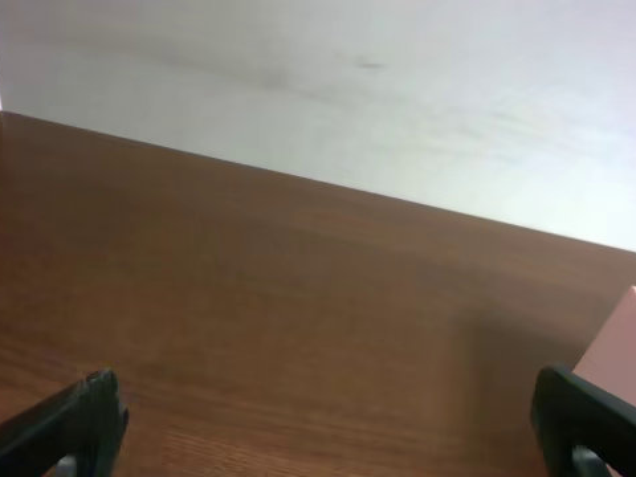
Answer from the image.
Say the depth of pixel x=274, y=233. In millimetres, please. 481 mm
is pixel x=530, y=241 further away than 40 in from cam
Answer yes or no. no
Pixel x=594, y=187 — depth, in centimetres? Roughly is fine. 58 cm
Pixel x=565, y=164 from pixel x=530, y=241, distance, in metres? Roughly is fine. 0.11 m
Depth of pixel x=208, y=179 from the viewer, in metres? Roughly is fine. 0.57 m
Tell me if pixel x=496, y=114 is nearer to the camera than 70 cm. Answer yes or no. yes
